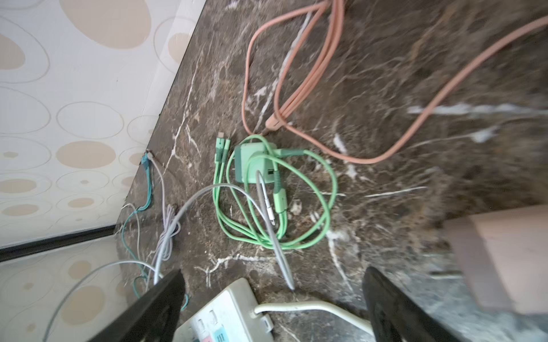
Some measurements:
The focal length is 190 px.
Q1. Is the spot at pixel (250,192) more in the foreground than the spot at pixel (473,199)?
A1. no

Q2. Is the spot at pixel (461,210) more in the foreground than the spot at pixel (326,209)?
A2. yes

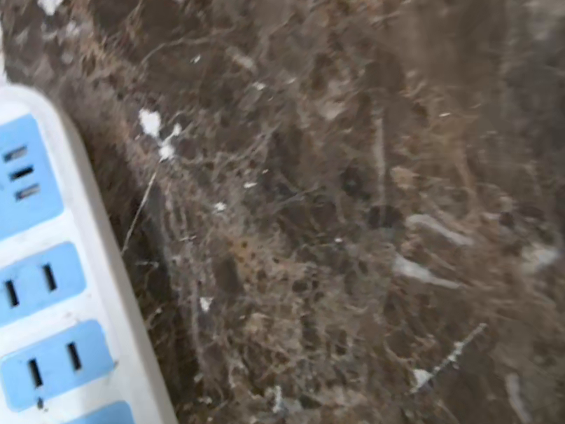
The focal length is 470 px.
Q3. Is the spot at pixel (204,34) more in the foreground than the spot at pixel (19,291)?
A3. no

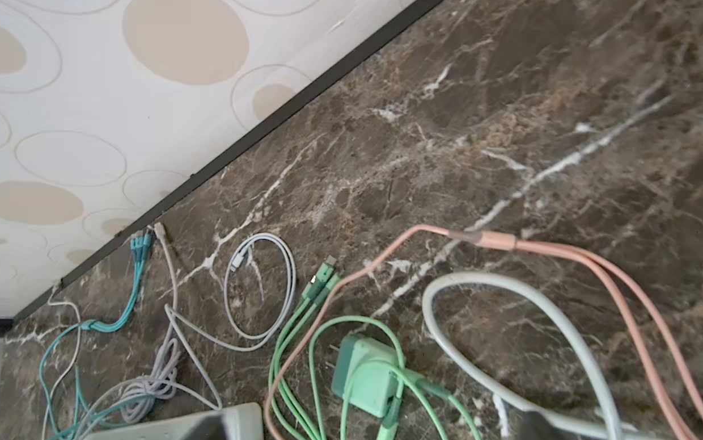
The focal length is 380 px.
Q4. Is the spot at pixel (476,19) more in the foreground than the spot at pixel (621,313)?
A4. no

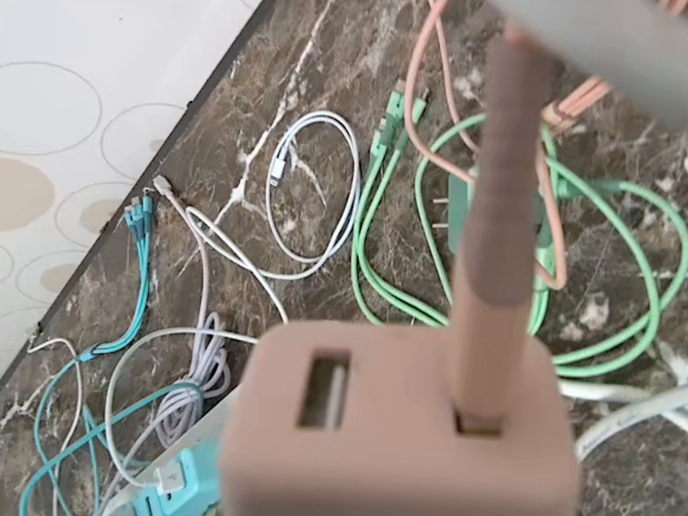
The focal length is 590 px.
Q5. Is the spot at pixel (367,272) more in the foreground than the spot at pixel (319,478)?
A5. no

